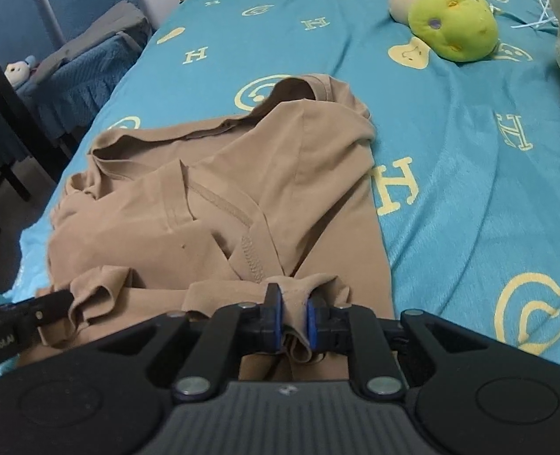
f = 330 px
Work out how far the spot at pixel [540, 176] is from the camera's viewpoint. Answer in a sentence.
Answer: Relative to the camera, the spot at pixel [540, 176] sits at a depth of 221 millimeters.
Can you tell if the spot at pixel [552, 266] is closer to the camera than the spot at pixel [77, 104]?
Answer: Yes.
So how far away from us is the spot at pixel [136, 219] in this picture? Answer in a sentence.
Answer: Relative to the camera, the spot at pixel [136, 219] sits at a depth of 220 millimeters.
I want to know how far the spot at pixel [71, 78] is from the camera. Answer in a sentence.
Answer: The camera depth at the spot at pixel [71, 78] is 743 millimeters.
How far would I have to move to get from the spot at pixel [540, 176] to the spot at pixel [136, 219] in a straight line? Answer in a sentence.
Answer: A straight line from the spot at pixel [540, 176] to the spot at pixel [136, 219] would be 336 millimeters long.
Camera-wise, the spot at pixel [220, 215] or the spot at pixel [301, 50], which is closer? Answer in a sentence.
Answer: Of the spot at pixel [301, 50] and the spot at pixel [220, 215], the one nearer the lens is the spot at pixel [220, 215].
